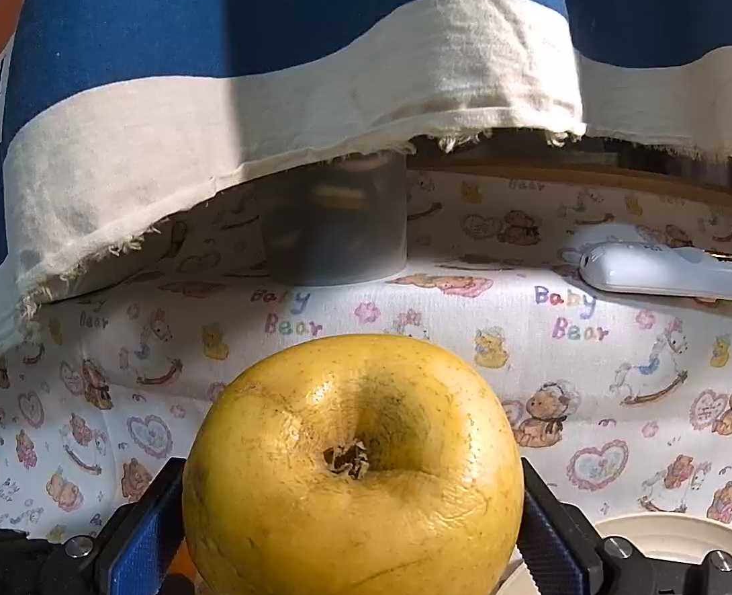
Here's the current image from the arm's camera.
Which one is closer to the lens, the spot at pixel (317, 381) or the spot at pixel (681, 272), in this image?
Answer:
spot at pixel (317, 381)
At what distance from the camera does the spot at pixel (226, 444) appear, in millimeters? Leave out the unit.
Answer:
78
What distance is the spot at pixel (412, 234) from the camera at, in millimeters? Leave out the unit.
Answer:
276
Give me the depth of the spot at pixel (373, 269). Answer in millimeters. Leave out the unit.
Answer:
203
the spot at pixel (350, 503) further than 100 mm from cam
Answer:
No
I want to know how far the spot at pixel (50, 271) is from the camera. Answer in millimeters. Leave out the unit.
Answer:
86
